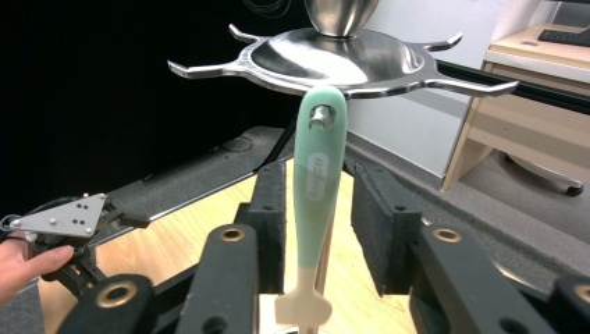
By my estimate, the point at column 500, row 249 is four feet from the camera.
The point at column 503, row 132 has a depth from the camera of four feet.
Between the point at column 88, row 95 and the point at column 459, row 164, the object deeper in the scene is the point at column 459, row 164.
The z-distance from the camera to the point at column 216, row 107 is five feet.
Of the point at column 32, row 317 and the point at column 224, row 91, nearest the camera position is the point at column 32, row 317.
The point at column 216, row 107 and the point at column 88, row 95 sit about two feet from each other.
